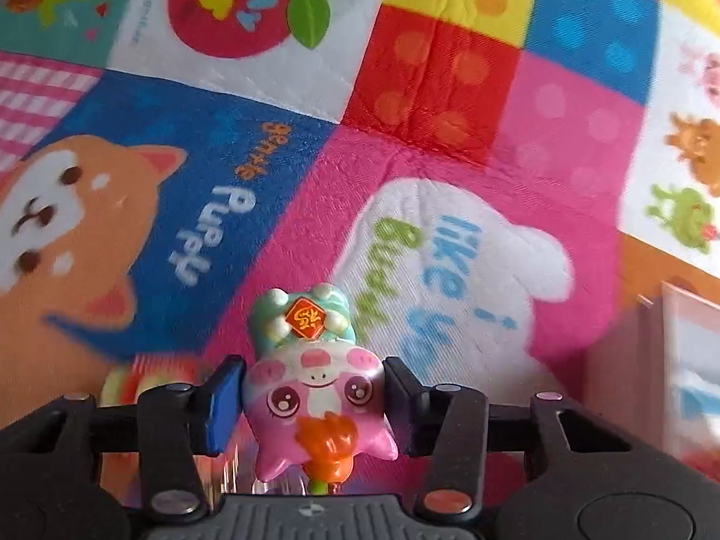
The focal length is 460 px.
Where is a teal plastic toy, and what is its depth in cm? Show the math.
Position in the image: (312, 315)
Edge pixels: (247, 326), (350, 309)
Apparent size = √((350 − 247)² + (326 − 309)²) = 104 px
True size ≈ 3.3 cm
Distance = focal length × true size ÷ apparent size = 460 × 3.3 ÷ 104 = 14.6 cm
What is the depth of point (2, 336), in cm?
19.4
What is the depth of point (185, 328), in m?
0.205
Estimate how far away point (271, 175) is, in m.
0.259
